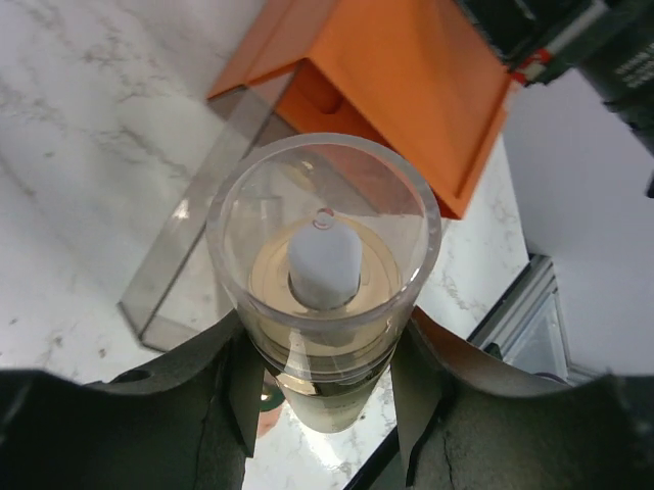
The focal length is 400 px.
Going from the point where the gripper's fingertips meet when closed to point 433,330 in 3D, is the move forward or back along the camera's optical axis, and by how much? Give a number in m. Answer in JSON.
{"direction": "back", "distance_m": 0.048}

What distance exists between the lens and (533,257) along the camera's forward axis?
72.6 cm

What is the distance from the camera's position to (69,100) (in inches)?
10.23

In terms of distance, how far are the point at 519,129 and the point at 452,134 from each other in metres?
0.409

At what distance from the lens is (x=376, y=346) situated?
0.095m

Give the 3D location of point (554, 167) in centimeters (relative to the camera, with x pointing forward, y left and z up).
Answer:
(61.4, -34.2, 12.2)

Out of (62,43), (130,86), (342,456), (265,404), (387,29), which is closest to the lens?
(387,29)

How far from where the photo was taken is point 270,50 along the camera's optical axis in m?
0.244

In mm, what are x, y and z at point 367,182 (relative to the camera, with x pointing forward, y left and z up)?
(97, -8, 16)

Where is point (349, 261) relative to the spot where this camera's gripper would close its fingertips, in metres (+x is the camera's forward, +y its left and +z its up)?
(-0.067, -0.005, 0.015)

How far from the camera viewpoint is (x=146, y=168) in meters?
0.294

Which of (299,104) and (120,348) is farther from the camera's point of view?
(120,348)

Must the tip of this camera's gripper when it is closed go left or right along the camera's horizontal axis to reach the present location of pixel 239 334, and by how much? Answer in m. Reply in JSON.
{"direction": "left", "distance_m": 0.022}

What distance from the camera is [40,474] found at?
0.118 ft

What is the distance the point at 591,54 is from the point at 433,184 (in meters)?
0.108

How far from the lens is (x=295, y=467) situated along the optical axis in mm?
420

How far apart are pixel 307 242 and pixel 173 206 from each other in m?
0.256

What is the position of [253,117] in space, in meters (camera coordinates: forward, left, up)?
(0.218, 0.043, 0.070)

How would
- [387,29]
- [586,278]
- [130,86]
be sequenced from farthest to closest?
[586,278], [130,86], [387,29]

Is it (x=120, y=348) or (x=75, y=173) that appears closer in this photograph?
(x=75, y=173)

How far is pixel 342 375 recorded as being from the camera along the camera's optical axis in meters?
0.103

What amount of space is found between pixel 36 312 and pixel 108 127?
134mm

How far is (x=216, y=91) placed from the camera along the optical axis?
29.5 cm

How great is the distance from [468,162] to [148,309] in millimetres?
231

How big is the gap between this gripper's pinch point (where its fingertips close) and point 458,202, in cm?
17.0

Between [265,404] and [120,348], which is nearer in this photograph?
[120,348]

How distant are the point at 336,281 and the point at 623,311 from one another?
782 mm
